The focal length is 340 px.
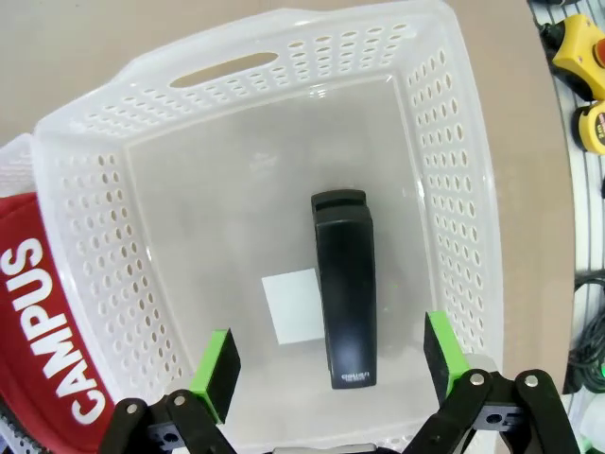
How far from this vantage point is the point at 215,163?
0.207 meters

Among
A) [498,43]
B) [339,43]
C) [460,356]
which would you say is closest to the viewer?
[460,356]

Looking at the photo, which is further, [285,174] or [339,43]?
[285,174]

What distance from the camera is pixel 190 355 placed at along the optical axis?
0.776 feet

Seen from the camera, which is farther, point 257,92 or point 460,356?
point 257,92

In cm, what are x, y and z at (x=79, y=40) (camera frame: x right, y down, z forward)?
(-17.3, -14.8, 19.4)

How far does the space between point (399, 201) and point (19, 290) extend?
0.878 ft

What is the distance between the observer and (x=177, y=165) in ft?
0.683

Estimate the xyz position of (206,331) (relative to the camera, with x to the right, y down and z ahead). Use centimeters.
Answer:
(-6.9, 7.1, 23.1)

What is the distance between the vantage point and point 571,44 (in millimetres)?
248

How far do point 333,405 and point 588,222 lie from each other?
0.384 m

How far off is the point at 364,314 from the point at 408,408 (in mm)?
119

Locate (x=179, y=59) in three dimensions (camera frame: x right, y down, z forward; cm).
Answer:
(-5.3, -7.4, 12.7)

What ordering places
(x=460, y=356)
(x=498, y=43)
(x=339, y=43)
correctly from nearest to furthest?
1. (x=460, y=356)
2. (x=339, y=43)
3. (x=498, y=43)

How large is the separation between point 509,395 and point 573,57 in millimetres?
369

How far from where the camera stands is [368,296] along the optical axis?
0.583 feet

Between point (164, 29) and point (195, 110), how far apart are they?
0.072 m

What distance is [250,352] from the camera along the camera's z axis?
0.233m

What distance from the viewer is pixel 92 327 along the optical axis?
0.159 meters

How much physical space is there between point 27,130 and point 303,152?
0.233 metres

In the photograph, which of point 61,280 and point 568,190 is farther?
point 568,190

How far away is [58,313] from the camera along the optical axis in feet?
0.669

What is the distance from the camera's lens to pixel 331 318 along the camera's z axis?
182 millimetres
